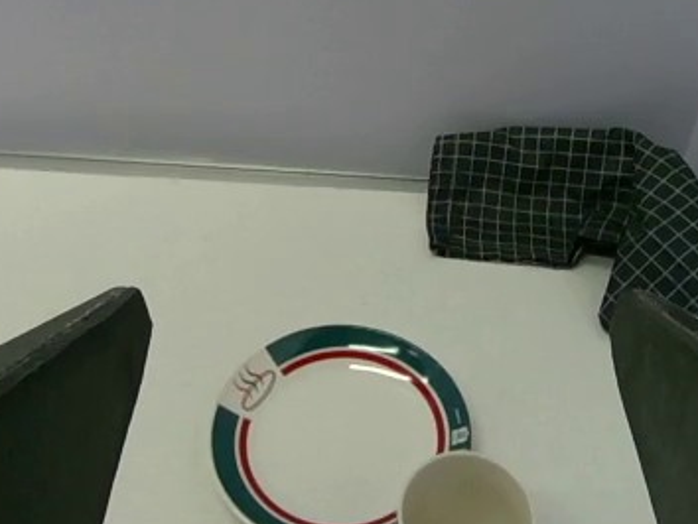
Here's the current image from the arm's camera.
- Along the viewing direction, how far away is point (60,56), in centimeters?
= 78.6
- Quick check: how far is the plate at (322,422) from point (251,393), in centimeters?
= 6.4
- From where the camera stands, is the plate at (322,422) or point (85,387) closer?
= point (85,387)
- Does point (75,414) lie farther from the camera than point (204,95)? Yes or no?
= no
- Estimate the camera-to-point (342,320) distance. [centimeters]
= 70.0
